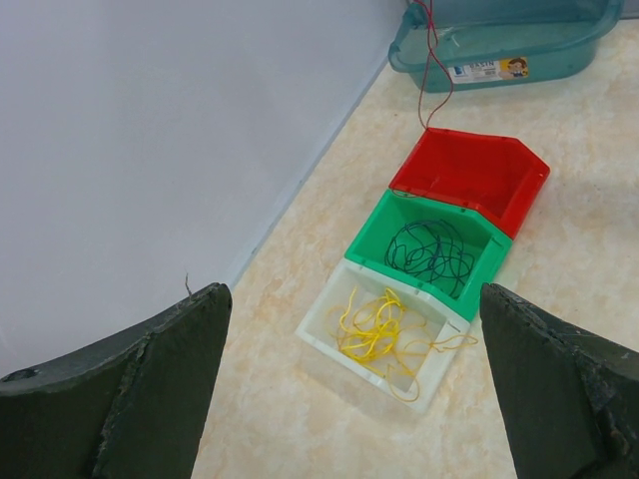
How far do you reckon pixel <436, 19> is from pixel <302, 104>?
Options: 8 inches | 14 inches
14 inches

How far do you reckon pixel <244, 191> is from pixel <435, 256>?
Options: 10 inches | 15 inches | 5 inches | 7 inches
15 inches

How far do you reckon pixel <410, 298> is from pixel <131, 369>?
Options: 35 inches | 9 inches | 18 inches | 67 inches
18 inches

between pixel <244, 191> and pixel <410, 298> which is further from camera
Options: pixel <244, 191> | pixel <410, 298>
pixel <244, 191>

